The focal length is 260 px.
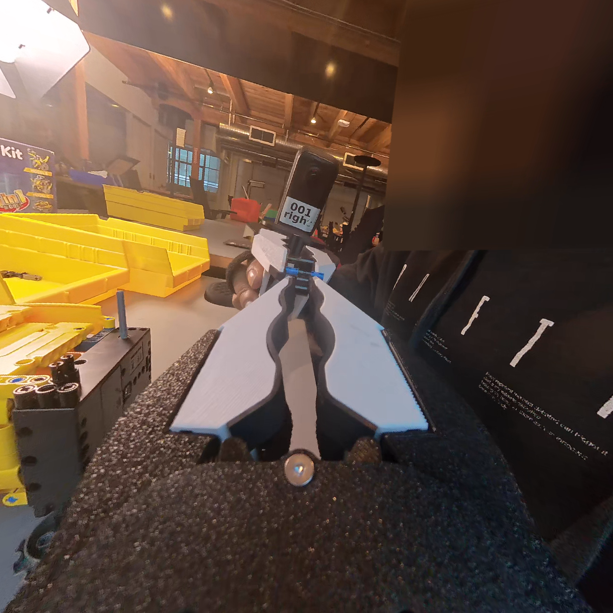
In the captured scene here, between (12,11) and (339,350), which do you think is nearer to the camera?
(339,350)

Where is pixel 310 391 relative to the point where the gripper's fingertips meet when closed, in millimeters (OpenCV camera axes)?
(6, 125, 183)

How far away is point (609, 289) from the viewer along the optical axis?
135 mm

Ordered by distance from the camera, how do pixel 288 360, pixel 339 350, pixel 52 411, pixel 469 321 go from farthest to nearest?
pixel 288 360
pixel 469 321
pixel 52 411
pixel 339 350

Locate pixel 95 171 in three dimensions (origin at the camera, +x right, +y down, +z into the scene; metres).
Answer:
(-2.110, -1.348, 2.577)

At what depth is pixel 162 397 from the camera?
7.1 cm

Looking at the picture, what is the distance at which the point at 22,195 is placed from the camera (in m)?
0.54

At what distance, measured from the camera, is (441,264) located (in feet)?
0.85

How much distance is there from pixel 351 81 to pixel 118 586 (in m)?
4.65

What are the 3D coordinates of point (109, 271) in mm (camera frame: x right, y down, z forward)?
(-358, -64, 466)

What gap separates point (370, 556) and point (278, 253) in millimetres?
152

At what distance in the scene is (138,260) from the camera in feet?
1.56

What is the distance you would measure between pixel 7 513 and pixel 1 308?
13.0 centimetres

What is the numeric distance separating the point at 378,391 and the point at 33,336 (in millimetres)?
212

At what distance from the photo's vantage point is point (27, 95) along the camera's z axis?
53.4cm

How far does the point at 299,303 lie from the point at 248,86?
619.1 cm

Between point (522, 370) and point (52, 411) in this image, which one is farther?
point (522, 370)

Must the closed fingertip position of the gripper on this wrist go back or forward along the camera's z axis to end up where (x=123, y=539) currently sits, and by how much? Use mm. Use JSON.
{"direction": "back", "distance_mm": 110}

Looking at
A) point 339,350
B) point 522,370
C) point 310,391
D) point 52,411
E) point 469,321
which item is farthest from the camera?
point 310,391

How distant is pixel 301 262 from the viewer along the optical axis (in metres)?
0.16

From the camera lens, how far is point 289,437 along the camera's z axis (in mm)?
255

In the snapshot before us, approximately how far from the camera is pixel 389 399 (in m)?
0.07

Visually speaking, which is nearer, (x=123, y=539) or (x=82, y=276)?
(x=123, y=539)

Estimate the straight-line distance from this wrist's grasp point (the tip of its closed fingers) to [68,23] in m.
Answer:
0.68

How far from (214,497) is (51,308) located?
0.770 feet

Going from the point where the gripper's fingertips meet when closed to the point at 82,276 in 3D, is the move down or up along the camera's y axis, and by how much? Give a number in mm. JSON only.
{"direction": "up", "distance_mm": 39}

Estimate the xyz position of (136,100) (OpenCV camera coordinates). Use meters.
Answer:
(-2.919, -3.540, 4.424)
